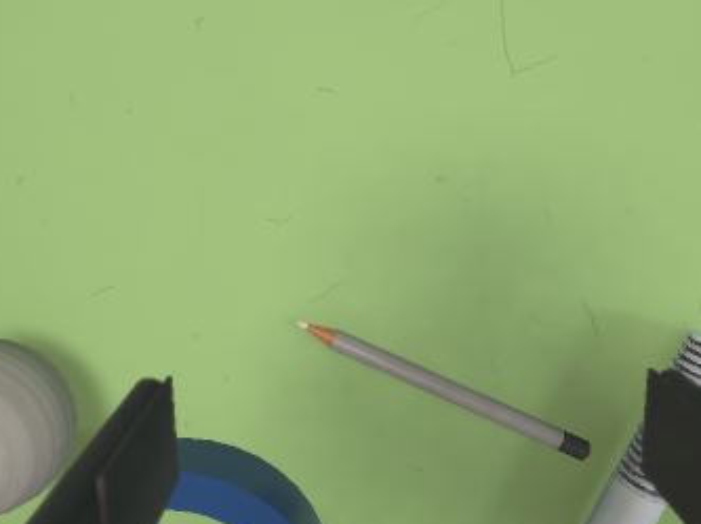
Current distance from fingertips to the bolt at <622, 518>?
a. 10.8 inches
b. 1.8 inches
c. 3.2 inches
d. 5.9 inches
d.
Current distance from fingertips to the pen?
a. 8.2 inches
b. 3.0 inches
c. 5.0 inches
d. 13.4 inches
c.
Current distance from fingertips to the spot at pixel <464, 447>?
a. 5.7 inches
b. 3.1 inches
a.
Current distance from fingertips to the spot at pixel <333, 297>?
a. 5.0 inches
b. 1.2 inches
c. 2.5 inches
a.
